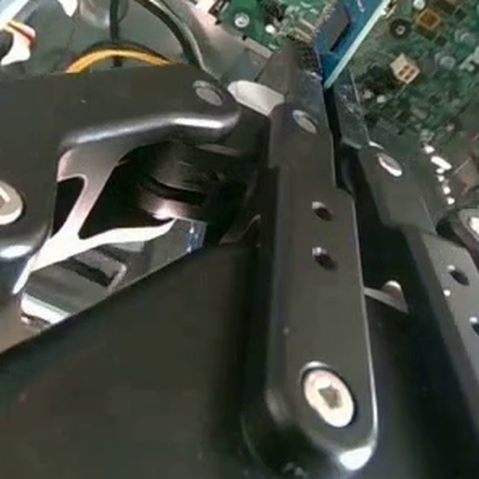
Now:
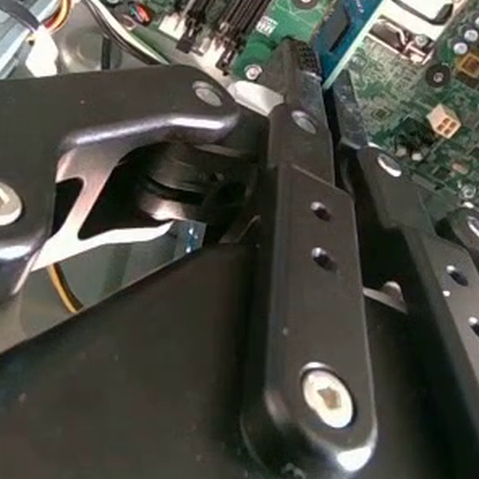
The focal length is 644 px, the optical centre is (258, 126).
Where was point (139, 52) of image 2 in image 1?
[144, 0]
